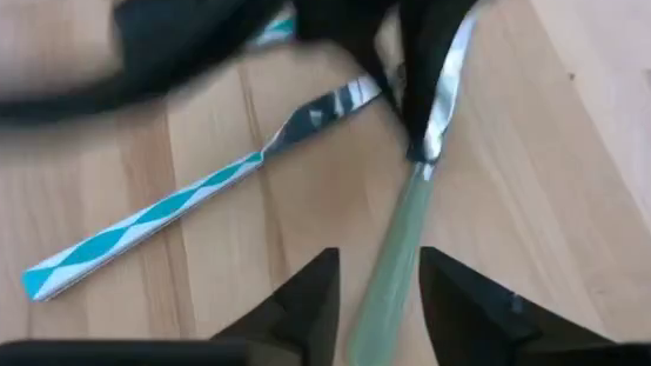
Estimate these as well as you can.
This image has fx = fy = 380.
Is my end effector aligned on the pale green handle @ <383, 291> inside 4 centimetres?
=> no
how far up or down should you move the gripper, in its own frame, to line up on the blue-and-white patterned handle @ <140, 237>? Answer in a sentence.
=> Go 2.7 centimetres down.
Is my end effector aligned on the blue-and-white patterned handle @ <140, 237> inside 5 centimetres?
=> no
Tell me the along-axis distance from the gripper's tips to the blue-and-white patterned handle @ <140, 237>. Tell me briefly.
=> The blue-and-white patterned handle @ <140, 237>: 6.6 centimetres.
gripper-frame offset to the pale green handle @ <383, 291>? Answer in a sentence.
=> The gripper should go 0.8 centimetres right, 5.0 centimetres down and 5.7 centimetres forward.
